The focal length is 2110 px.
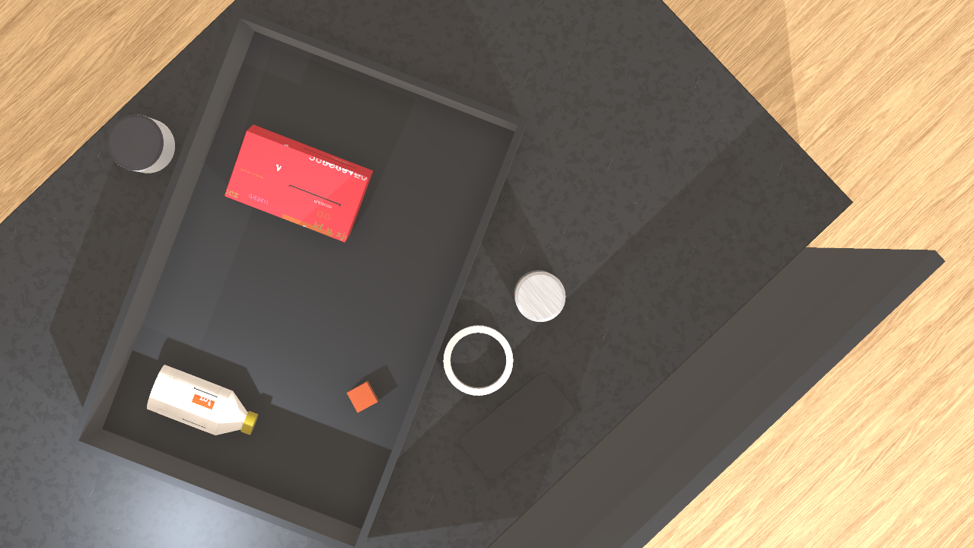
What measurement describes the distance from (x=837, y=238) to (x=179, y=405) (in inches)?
58.04

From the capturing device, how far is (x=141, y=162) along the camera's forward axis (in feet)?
9.047

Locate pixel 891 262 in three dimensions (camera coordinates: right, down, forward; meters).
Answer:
(0.555, -0.016, 2.892)

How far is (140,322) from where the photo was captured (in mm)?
2843

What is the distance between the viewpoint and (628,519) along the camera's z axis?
283.4cm

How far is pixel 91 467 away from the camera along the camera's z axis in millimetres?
2874

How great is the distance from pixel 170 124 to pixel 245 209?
0.154m

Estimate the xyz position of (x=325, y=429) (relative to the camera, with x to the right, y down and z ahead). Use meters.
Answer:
(-0.220, 0.212, 2.870)

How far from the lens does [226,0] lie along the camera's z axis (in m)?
3.811

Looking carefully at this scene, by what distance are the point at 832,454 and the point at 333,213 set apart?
53.88 inches

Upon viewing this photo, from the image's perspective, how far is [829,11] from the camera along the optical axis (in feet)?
12.504

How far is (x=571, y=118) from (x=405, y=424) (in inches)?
19.26

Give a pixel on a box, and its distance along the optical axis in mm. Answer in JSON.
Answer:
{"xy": [298, 183], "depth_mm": 2811}

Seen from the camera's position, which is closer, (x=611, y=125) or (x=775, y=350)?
(x=611, y=125)

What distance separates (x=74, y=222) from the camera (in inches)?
112.94

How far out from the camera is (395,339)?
112.92 inches

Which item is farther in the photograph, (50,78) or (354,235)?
(50,78)

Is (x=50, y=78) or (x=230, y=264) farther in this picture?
(x=50, y=78)
